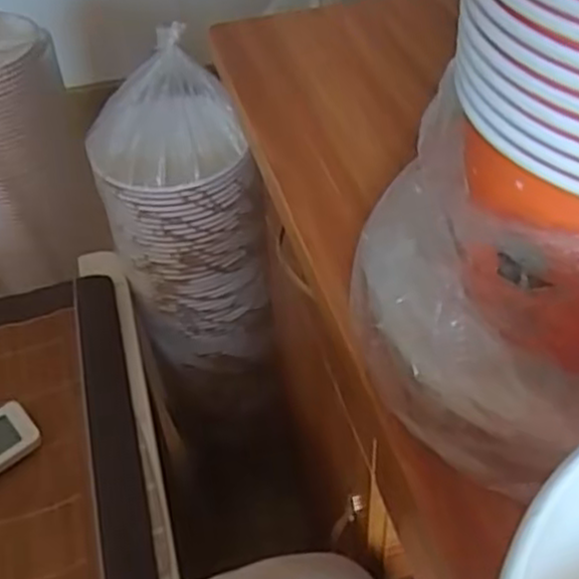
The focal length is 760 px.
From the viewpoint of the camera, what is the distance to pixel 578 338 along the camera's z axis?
0.307m

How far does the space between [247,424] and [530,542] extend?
89.9 cm

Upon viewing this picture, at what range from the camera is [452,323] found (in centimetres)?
32.4

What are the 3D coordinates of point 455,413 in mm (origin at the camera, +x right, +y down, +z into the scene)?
(73, 54, 335)

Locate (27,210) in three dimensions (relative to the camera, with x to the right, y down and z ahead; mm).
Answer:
(-374, -116, 1098)

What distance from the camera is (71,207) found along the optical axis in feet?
3.617

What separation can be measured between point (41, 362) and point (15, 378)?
0.095 feet

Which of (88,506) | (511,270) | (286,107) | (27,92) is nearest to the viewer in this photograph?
(511,270)

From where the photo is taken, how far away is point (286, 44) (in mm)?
620

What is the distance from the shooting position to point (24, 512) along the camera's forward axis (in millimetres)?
703

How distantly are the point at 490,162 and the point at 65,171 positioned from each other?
867 millimetres

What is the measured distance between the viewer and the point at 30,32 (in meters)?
0.980

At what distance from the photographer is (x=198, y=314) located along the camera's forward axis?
2.836 feet

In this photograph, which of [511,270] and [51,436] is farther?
[51,436]

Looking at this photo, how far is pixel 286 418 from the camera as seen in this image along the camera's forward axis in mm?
1022

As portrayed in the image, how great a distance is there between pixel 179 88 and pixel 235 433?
501mm

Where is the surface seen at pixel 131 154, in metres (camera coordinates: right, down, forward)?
(-0.162, -0.141, 0.781)

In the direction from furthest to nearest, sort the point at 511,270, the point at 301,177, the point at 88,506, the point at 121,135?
the point at 121,135 > the point at 88,506 > the point at 301,177 > the point at 511,270

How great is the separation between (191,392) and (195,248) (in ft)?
0.878

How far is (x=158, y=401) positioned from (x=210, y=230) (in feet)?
1.301

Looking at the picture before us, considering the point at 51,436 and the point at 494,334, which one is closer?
the point at 494,334

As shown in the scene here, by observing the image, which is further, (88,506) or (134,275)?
(134,275)

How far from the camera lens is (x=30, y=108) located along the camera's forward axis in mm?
977
